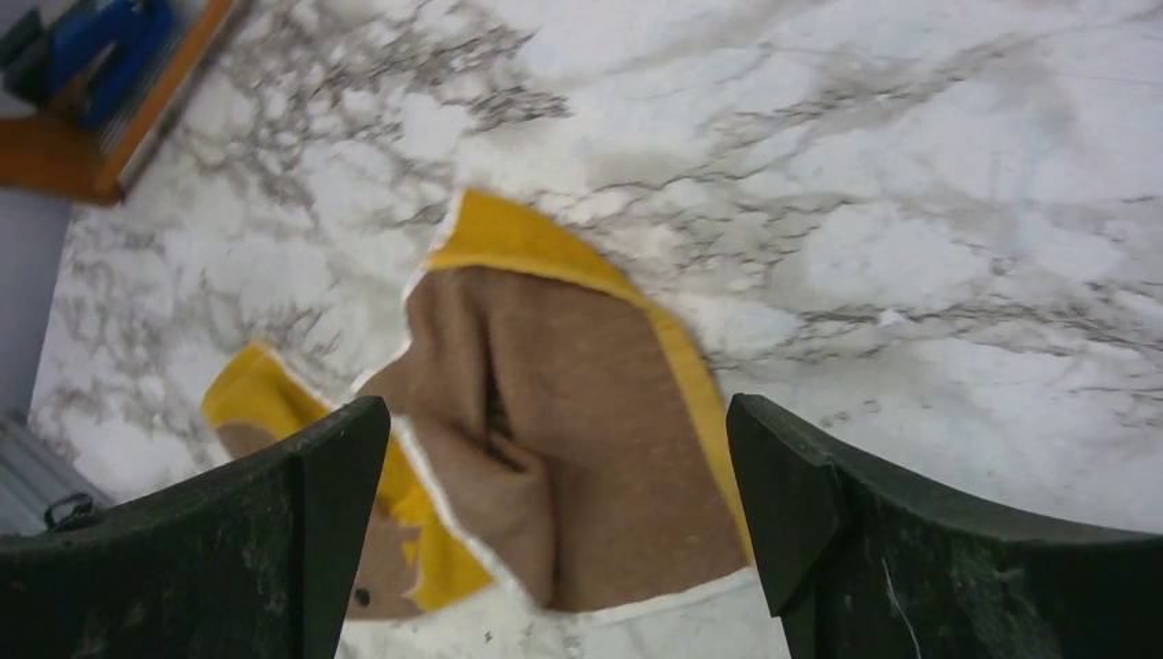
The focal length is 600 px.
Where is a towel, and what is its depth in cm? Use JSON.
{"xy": [558, 493], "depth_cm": 29.2}
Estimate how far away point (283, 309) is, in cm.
41.9
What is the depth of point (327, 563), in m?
0.111
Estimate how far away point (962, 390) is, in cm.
22.7
